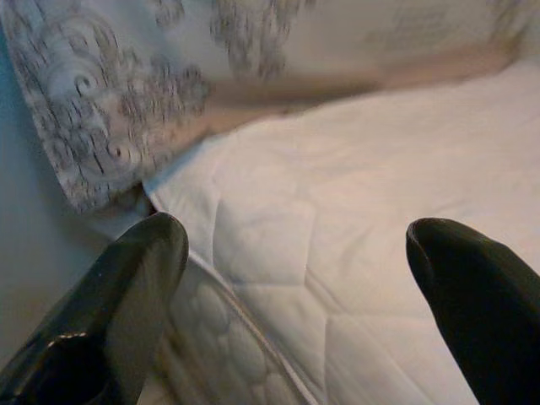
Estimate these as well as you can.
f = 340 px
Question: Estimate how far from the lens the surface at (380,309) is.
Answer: It's about 0.294 m away.

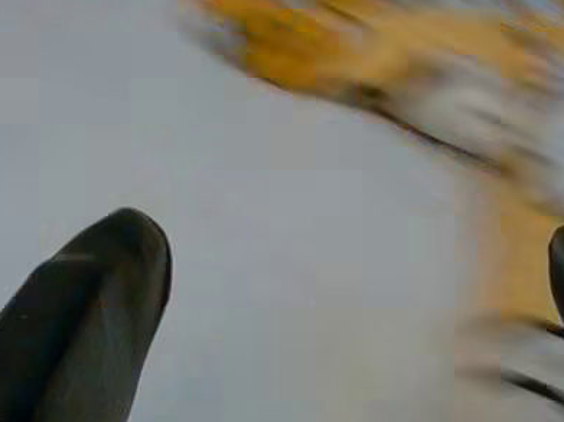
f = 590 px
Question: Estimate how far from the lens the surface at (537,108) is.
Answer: It's about 0.379 m away.

